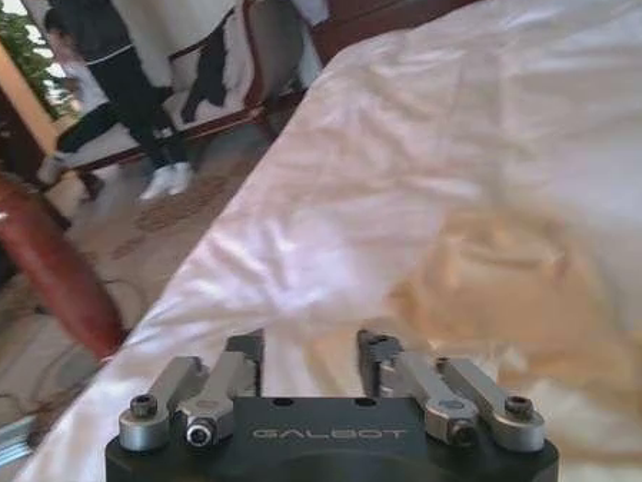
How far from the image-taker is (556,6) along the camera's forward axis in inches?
49.08

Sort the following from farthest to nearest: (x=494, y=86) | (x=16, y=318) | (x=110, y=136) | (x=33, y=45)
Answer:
(x=33, y=45)
(x=110, y=136)
(x=16, y=318)
(x=494, y=86)

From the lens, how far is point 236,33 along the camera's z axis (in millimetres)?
2993

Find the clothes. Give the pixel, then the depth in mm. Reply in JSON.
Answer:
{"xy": [548, 303], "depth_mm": 504}

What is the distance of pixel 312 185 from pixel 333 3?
2.400m

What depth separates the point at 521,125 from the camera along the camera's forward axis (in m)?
0.824

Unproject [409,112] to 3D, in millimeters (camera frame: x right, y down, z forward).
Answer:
(163, -240, 1044)

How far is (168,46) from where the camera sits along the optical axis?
12.856ft

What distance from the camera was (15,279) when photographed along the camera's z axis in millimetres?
3180

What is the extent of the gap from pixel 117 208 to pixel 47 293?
282.9 cm

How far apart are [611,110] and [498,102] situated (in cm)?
20.5

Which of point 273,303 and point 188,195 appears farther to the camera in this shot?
point 188,195

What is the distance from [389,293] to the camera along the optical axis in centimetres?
57.5

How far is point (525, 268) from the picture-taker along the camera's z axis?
552 millimetres

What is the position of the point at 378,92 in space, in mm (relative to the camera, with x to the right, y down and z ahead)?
(125, -329, 1237)

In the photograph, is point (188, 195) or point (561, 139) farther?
point (188, 195)

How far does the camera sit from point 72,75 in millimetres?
3894

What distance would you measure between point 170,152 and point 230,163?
0.383 m
